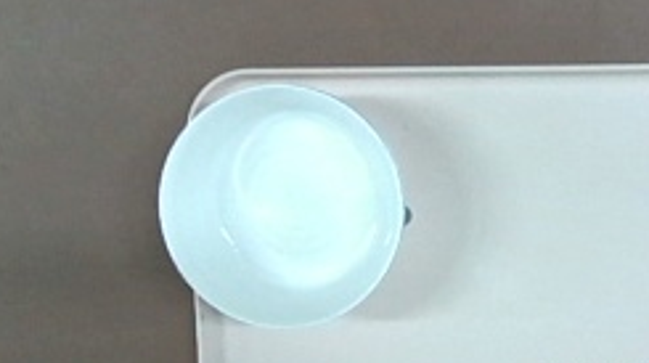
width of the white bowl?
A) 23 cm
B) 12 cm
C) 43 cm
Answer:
B)
